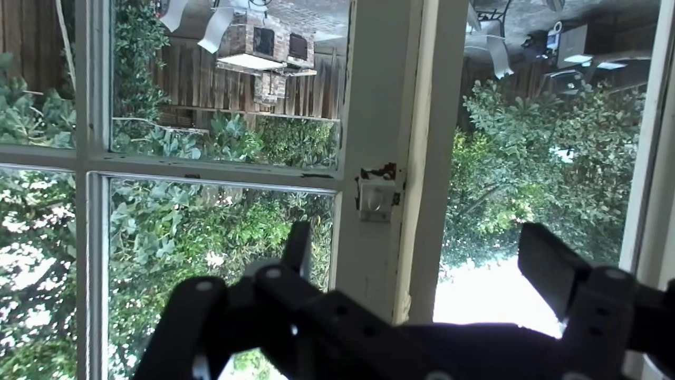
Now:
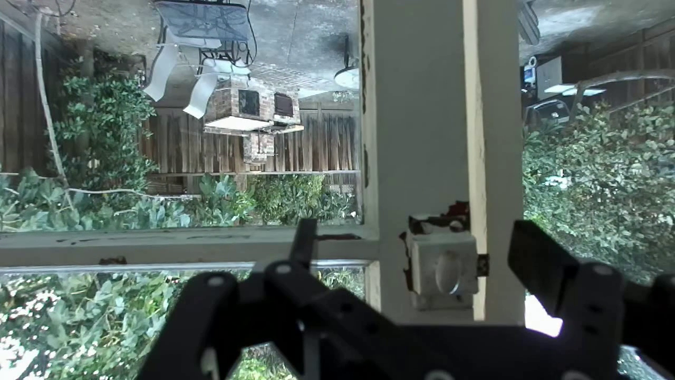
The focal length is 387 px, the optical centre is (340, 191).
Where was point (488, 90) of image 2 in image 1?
[437, 88]
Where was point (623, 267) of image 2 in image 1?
[597, 239]
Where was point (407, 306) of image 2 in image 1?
[355, 219]
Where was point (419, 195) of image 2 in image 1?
[368, 156]
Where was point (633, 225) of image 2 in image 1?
[612, 201]
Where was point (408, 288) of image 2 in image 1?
[356, 208]
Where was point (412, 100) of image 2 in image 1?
[371, 100]
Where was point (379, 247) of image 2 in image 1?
[343, 184]
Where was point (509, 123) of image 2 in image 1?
[449, 112]
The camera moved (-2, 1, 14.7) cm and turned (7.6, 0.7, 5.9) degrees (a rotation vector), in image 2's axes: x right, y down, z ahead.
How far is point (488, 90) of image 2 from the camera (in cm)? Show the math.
Same point in image 1: (437, 88)
Lens distortion: small
Corrected for the turn = (437, 88) rotated by (-7.6, -0.7, -5.9) degrees = (421, 133)
Disparity in x = 421 - 488 = -67 px
Pixels from centre = 421 - 340 = 81 px
Depth = (focal length * move right - pixels from centre * move ahead) / disparity = (387 * (-2) - 81 * 14.7) / (-67) = (-774 - 1190.7) / (-67) = -1964.7 / (-67) = 29.3 cm
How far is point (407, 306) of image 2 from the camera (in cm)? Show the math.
Same point in image 1: (355, 219)
Lens distortion: small
Corrected for the turn = (355, 219) rotated by (-7.6, -0.7, -5.9) degrees = (356, 270)
Disparity in x = 356 - 407 = -51 px
Pixels from centre = 356 - 340 = 16 px
Depth = (focal length * move right - pixels from centre * move ahead) / disparity = (387 * (-2) - 16 * 14.7) / (-51) = (-774 - 235.2) / (-51) = -1009.2 / (-51) = 19.8 cm
